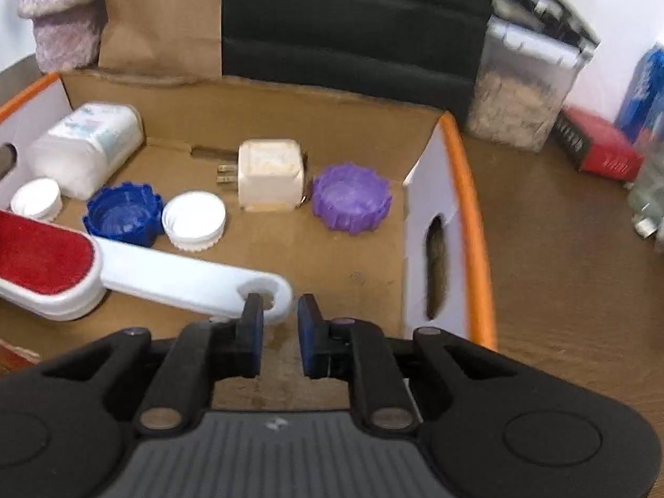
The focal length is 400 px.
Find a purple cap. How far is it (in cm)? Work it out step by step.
Pixel: (351, 204)
Endpoints: (311, 189), (389, 207)
Size in pixels = √((389 − 311)² + (207 − 189)²) = 80 px
Actual size ≈ 5.4 cm
Depth = focal length × actual size / size in pixels = 400 × 5.4 / 80 = 27.0 cm
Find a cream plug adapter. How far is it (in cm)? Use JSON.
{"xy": [271, 172], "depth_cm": 25.6}
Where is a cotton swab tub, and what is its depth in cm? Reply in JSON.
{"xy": [86, 151], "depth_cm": 26.2}
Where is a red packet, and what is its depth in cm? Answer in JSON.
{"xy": [600, 145], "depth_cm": 30.8}
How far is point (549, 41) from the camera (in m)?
0.27
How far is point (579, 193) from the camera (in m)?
0.30
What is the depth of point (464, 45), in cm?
30.3
